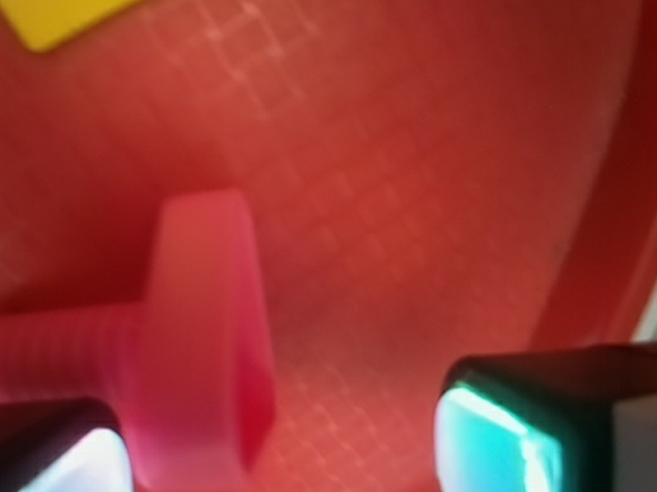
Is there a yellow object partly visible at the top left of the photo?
Yes, there is.
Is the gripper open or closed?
The gripper is open, as its two fingertips are visibly apart.
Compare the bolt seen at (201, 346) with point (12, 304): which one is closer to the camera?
bolt seen at (201, 346)
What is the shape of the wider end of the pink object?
The wider end appears to be a thick, flat-sided head with angular corners, resembling that of a hexagonal bolt.
